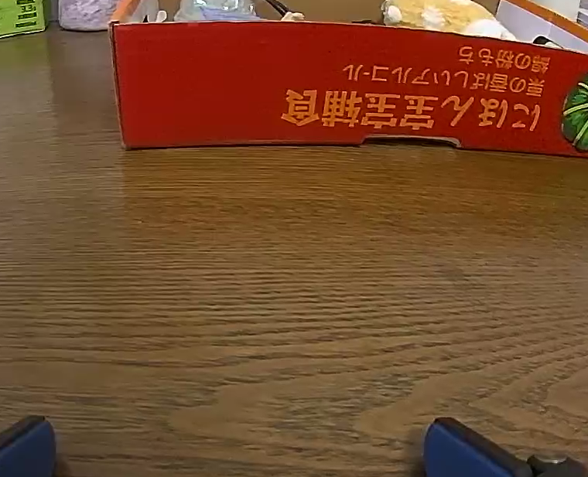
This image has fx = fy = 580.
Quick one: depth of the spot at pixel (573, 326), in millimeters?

201 mm from the camera.

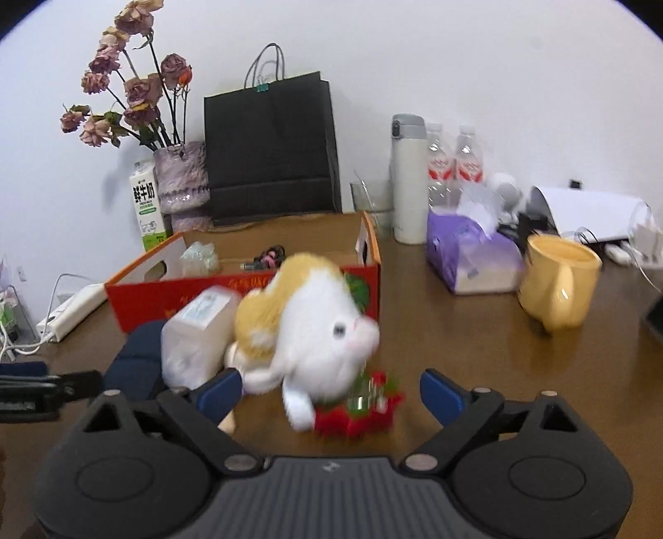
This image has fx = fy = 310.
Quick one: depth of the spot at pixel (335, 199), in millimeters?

544 mm from the camera.

